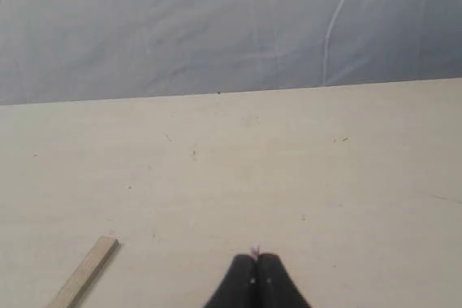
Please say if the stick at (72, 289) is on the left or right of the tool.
Left
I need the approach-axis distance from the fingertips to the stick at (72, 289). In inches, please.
~7 in
